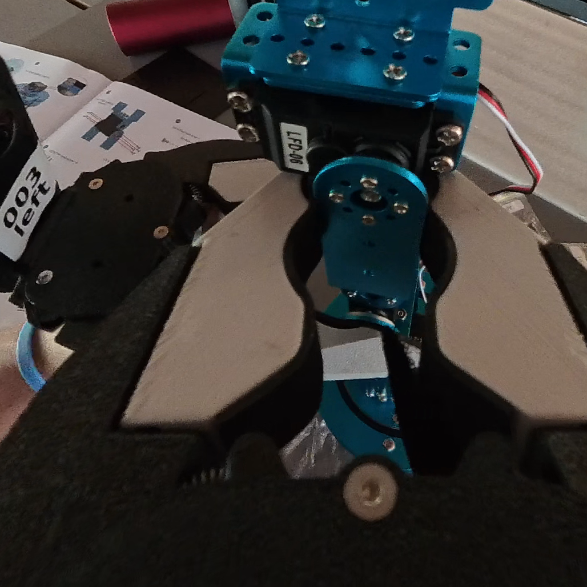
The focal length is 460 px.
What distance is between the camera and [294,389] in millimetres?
76

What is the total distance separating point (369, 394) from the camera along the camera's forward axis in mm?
232

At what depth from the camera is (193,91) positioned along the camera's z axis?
51.6 cm

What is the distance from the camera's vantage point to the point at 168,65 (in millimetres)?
539

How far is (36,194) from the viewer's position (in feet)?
0.626

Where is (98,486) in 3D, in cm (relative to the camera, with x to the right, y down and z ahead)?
(-2.2, 2.2, 6.7)

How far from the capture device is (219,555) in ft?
0.181

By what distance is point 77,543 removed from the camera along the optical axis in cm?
6.2

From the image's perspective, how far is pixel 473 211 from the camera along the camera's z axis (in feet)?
0.314

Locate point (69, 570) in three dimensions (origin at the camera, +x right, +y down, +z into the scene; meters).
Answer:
(-0.021, 0.026, 0.057)

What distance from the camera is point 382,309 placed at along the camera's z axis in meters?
0.162
